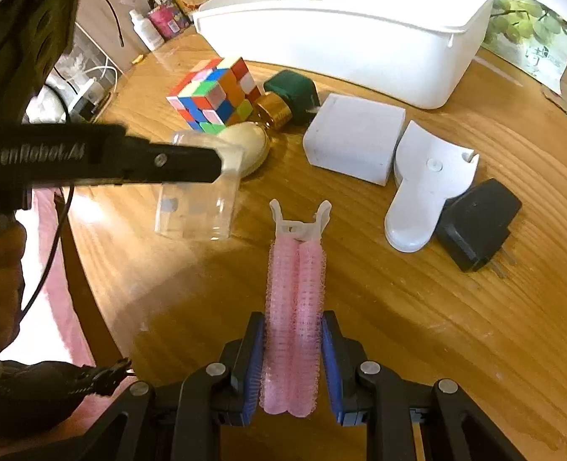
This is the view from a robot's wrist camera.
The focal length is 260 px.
Q: Estimate how far from the lens the spot at pixel <360, 408> is.
A: 60 mm
Q: How far off is the spot at pixel <393, 95> from whoever took this picture?
A: 182 mm
Q: Depth check: is the spot at pixel <483, 159> in front of the spot at pixel <459, 359> from the camera's point of view? Write 1 for yes and 0 for no.
A: 0
Q: i need the depth for the spot at pixel <373, 81>
A: 183 mm
